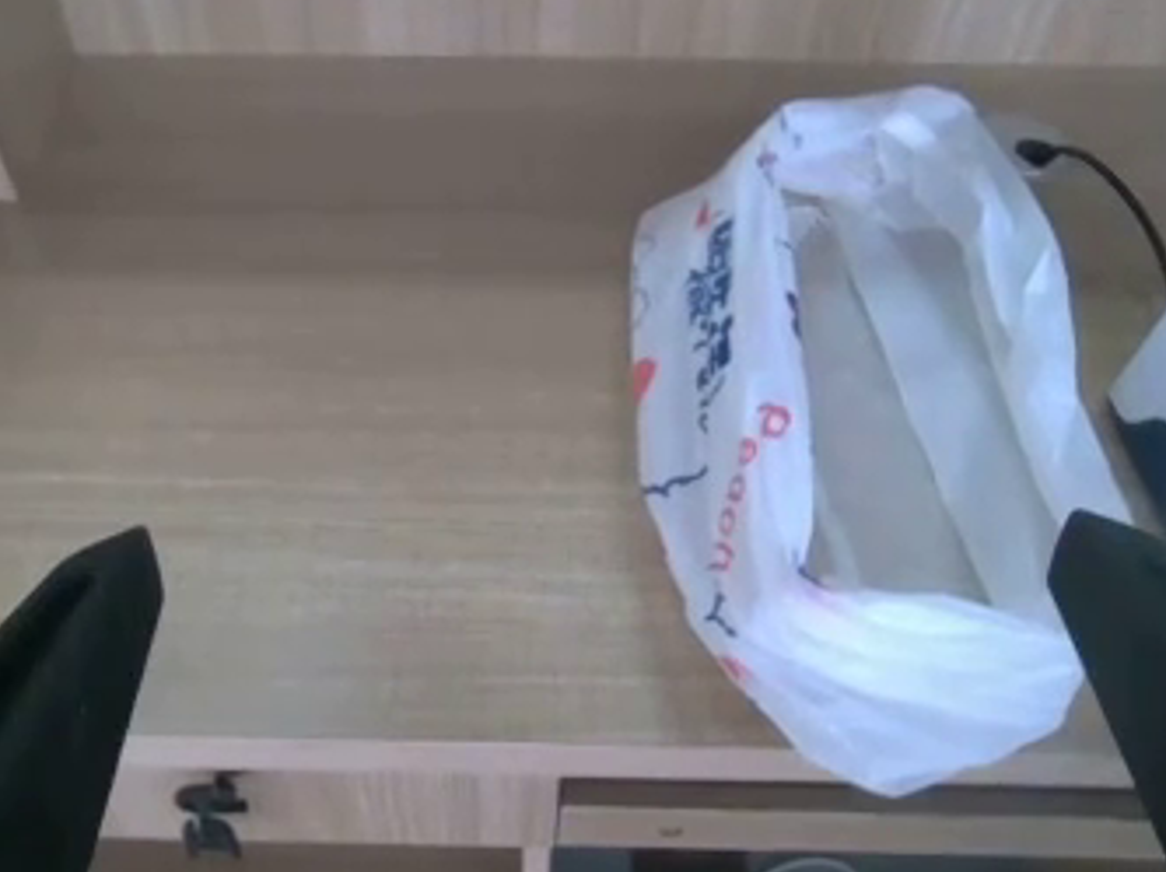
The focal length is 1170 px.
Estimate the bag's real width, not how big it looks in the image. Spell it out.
nineteen centimetres
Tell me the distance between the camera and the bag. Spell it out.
fifty-two centimetres
